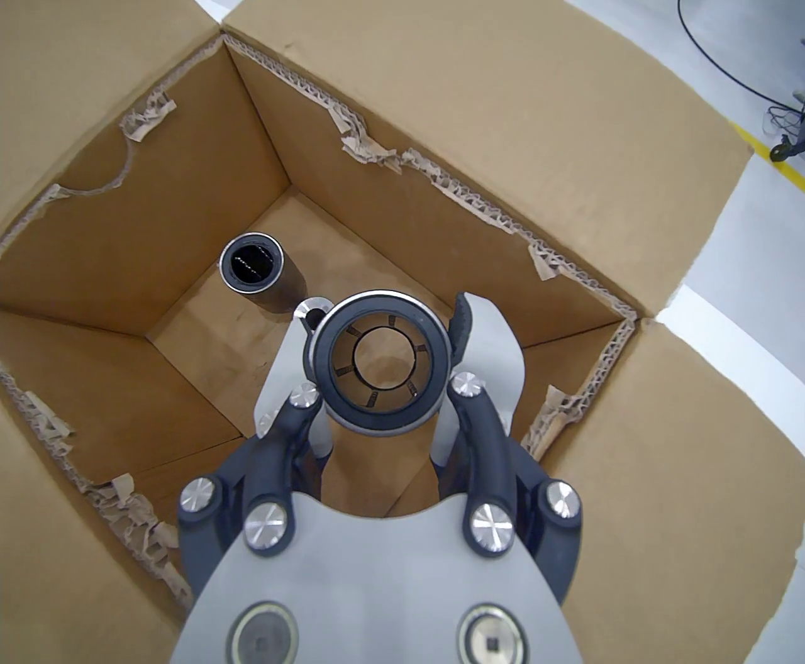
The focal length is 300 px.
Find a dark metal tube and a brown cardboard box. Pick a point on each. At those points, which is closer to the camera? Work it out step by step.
Dark metal tube: at (253, 263), depth ≈ 25.0 cm
Brown cardboard box: at (507, 153), depth ≈ 14.6 cm
Comparison: 14.6 < 25.0
Closer to the camera: brown cardboard box
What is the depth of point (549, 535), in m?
0.061
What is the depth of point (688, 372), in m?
0.128
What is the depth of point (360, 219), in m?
0.269
